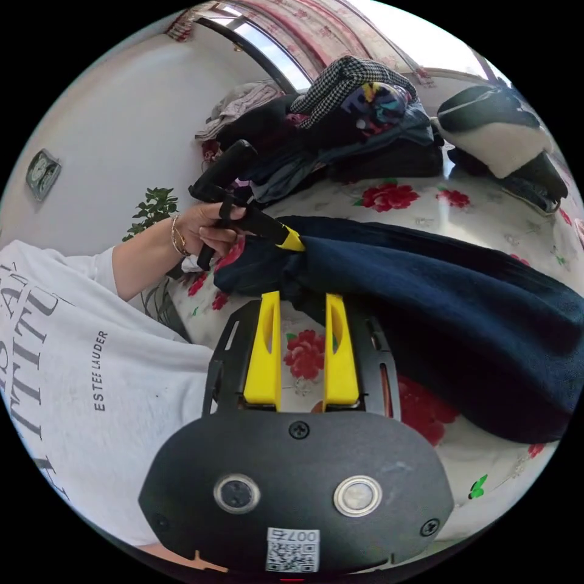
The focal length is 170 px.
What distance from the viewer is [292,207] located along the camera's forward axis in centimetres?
57.4

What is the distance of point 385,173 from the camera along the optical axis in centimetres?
39.0

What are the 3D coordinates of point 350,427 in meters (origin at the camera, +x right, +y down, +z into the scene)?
(0.018, 0.041, 0.043)

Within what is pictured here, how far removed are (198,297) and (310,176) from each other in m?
0.649

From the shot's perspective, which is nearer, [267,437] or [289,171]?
[267,437]

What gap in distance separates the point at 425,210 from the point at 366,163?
0.263 meters

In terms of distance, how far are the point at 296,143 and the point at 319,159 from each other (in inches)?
3.79

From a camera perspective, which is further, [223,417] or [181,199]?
[181,199]

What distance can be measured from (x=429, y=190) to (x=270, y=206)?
605 millimetres

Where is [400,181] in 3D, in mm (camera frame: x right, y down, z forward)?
(306, -328, 360)

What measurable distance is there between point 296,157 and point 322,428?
28.04 inches

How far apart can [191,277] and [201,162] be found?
3.282 feet

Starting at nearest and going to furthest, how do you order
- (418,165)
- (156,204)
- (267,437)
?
(267,437), (418,165), (156,204)

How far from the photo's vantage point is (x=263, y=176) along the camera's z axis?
1.901 ft

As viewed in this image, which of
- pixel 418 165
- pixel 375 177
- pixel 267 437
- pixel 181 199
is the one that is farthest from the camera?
pixel 181 199

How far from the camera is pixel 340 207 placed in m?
0.437

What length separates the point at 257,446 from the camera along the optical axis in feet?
0.128

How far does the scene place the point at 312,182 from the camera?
597 millimetres

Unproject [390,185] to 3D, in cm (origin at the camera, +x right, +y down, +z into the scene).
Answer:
(27.6, -31.7, 37.5)

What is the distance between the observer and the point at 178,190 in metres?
0.928

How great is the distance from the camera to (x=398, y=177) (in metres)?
0.373

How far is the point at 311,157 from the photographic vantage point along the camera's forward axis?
0.473m

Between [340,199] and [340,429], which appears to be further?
[340,199]
